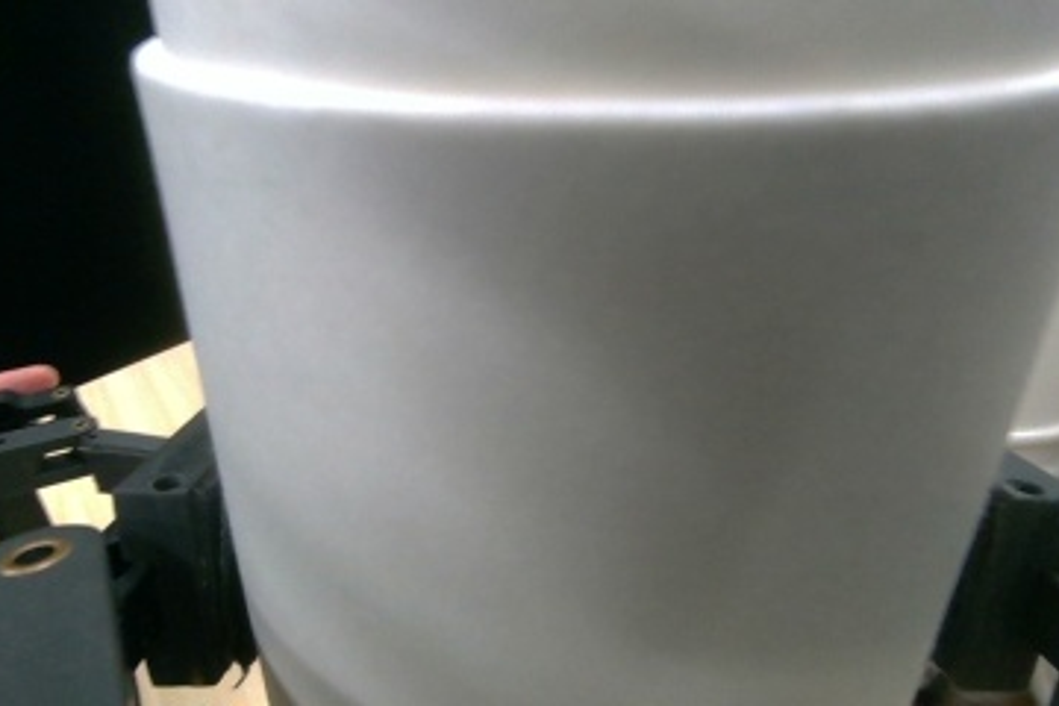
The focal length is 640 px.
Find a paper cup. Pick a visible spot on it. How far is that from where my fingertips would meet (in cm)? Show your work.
Where the fingertips would meet: pixel (546, 390), depth ≈ 11.2 cm
Paper cup: pixel (610, 366), depth ≈ 4.1 cm
Ahead = object depth - fingertip depth = 4.1 - 11.2 = -7.1 cm
Right of the fingertips ≈ -0.1 cm
Down from the fingertips ≈ -0.6 cm
Straight-line distance = √(ahead² + right² + down²) = √((-7.1)² + (-0.1)² + (-0.6)²) = 7.1 cm
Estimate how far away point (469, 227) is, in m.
0.039
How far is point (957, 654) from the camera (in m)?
0.074
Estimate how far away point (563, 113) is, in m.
0.036
